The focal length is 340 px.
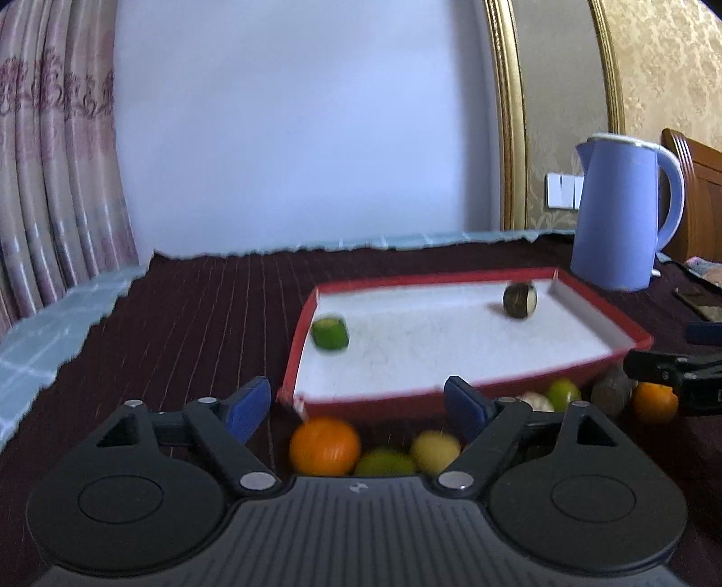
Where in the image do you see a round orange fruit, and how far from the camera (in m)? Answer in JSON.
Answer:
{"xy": [324, 446], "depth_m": 0.181}

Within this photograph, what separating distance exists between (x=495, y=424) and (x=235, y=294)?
1.480 ft

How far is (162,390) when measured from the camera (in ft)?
0.895

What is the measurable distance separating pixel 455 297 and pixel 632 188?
0.322m

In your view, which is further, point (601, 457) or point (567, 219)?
point (567, 219)

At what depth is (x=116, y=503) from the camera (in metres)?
0.043

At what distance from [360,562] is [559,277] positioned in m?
0.436

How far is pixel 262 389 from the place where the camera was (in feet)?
0.418

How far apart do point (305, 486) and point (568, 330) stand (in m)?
0.349

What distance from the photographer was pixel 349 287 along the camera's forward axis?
15.13 inches

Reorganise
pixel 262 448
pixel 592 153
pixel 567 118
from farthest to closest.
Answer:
pixel 567 118 → pixel 592 153 → pixel 262 448

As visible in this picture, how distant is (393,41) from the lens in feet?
2.406

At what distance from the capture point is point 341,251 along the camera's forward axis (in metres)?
0.629

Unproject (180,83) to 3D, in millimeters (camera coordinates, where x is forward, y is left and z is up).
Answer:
(800, 563, 690)

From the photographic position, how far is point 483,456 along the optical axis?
0.068 metres

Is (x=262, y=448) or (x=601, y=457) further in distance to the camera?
(x=262, y=448)

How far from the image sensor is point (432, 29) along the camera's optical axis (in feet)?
2.310

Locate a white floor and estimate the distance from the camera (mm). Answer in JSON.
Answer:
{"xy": [586, 311], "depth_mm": 325}

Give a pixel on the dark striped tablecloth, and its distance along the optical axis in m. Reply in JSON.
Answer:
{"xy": [189, 316], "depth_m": 0.415}

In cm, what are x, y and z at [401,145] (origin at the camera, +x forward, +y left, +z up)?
(85.9, -12.0, 42.6)
